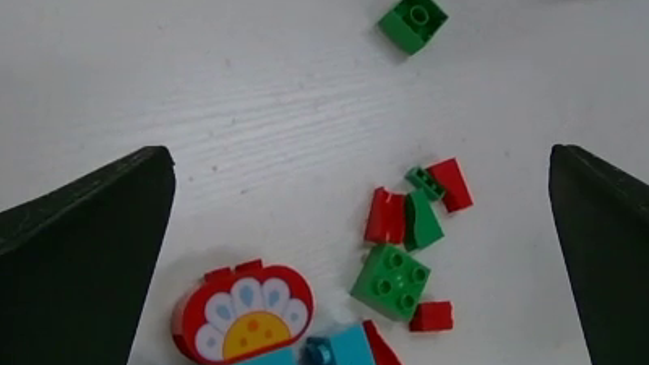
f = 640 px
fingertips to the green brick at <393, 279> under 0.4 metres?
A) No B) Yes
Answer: B)
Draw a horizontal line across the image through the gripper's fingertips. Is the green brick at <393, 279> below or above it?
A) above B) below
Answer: B)
